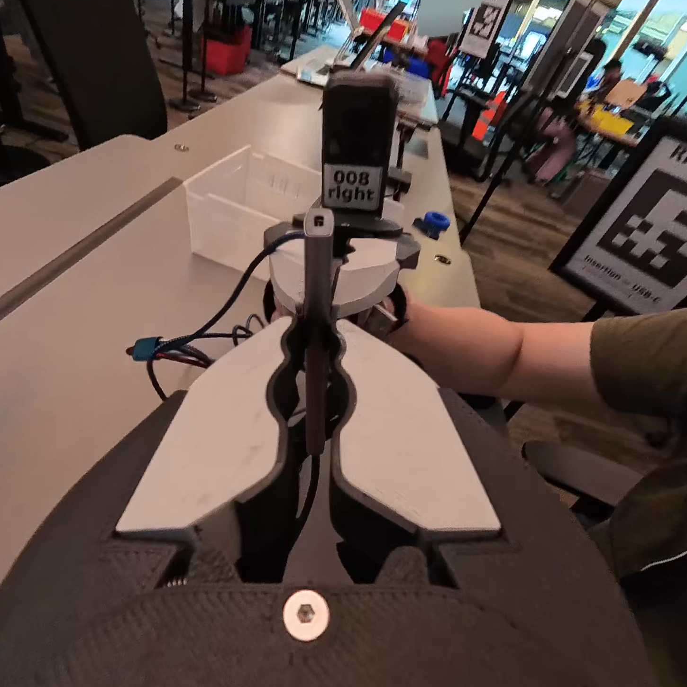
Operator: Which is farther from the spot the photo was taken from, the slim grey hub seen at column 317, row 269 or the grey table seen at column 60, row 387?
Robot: The grey table
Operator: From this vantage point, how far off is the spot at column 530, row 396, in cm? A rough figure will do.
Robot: Roughly 46 cm
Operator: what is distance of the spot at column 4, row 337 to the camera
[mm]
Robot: Roughly 352 mm
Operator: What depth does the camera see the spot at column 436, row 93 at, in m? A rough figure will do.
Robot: Roughly 3.98 m
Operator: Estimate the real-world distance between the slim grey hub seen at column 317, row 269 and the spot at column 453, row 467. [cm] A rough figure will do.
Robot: Roughly 7 cm
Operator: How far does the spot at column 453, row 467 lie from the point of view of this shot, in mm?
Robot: Roughly 76 mm
